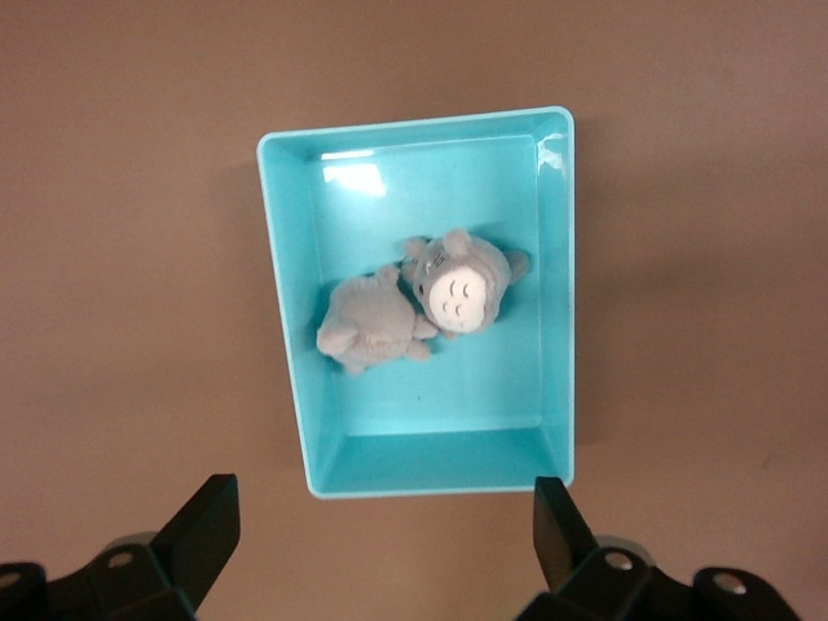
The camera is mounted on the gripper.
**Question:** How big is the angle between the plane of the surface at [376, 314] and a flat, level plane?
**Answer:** 43°

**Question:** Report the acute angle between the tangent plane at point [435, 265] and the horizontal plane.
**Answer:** 64°

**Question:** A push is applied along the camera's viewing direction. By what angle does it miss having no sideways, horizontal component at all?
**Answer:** 15°

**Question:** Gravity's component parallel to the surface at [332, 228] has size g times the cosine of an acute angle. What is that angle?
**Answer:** 89°

